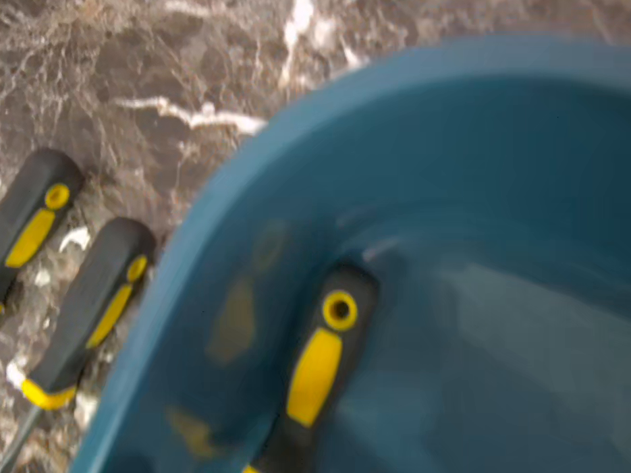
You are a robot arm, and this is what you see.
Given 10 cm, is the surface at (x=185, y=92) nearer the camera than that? No
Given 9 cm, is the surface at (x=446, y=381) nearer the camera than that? No
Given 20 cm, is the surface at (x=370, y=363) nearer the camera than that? Yes
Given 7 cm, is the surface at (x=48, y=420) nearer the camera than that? No
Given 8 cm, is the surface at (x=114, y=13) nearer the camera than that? No
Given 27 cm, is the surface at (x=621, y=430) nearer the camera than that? Yes
